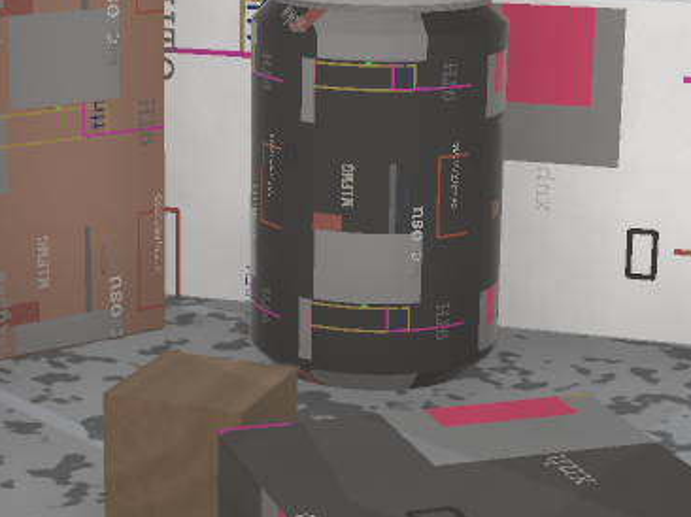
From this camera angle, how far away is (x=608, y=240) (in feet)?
1.69

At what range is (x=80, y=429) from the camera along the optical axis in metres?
0.45

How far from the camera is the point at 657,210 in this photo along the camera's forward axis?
0.51 metres

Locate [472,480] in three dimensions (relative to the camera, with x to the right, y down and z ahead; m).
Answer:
(0.023, 0.039, 0.346)

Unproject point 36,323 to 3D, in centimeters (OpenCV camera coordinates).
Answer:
(-8.0, 1.7, 49.7)

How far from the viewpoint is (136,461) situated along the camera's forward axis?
1.251 ft

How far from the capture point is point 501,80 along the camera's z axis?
471 mm

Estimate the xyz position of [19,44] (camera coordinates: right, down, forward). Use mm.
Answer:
(-81, -53, 476)

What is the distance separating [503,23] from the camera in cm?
46.8

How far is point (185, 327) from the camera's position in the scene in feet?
1.72

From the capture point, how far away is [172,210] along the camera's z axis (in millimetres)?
546

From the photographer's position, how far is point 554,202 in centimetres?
51.6
